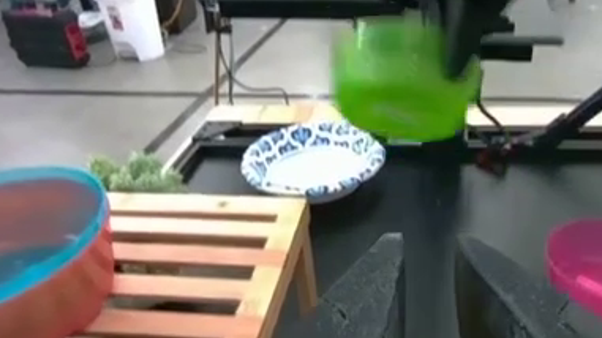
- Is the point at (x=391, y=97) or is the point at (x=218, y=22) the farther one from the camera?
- The point at (x=218, y=22).
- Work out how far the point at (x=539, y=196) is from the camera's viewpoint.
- About 0.604 meters.
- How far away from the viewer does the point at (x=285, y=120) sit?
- About 0.840 meters.
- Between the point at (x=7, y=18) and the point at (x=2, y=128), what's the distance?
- About 1.219 meters.
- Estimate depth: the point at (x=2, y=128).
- About 3.131 meters.
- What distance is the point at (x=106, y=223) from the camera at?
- About 0.290 meters.
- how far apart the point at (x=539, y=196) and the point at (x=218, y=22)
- About 0.889 meters.
